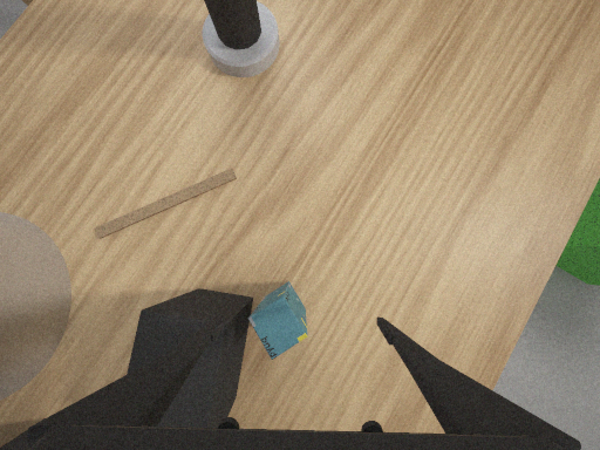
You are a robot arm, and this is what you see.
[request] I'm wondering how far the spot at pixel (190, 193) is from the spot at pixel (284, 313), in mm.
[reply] 179
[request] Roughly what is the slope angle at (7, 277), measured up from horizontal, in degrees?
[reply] 90
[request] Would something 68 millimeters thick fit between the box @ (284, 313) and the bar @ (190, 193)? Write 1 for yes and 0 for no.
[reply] 1
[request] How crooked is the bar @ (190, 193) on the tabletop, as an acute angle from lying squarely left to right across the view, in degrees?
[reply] 25
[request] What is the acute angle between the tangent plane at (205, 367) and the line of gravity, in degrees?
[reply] 90
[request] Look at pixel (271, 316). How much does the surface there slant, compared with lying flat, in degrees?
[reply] 0
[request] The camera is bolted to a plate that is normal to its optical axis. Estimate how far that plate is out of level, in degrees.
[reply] 6
